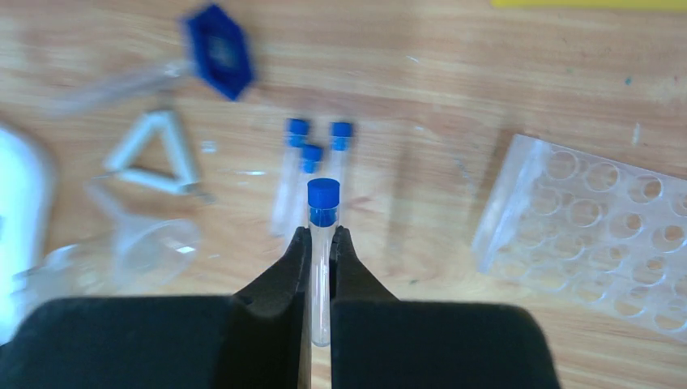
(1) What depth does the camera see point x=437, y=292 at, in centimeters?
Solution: 23.3
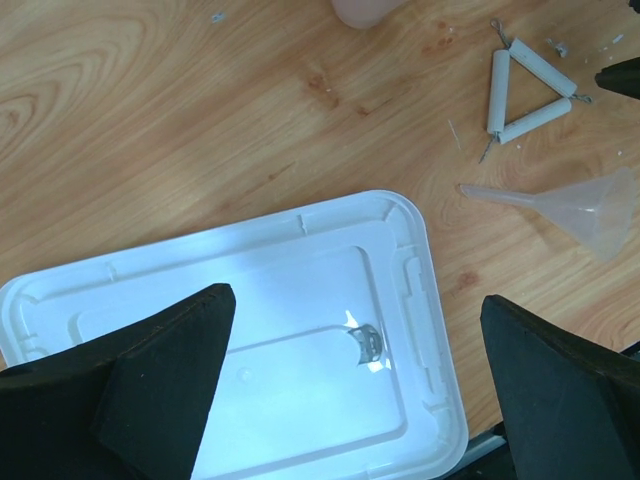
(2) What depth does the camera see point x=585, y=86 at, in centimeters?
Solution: 28.6
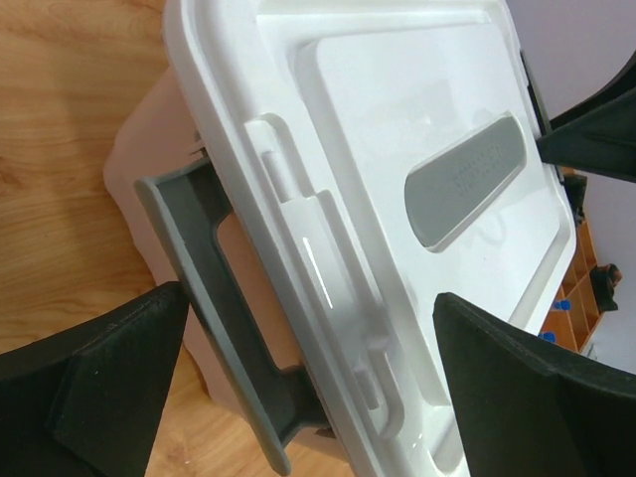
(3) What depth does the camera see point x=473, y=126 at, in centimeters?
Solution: 23.0
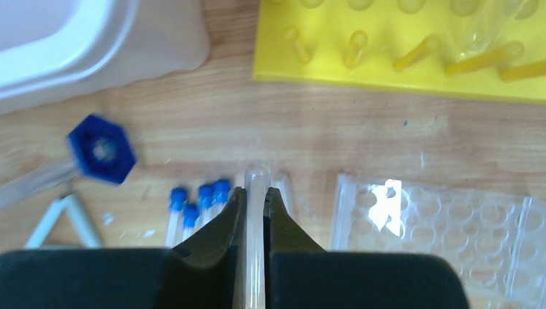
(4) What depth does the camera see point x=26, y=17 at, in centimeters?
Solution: 26.2
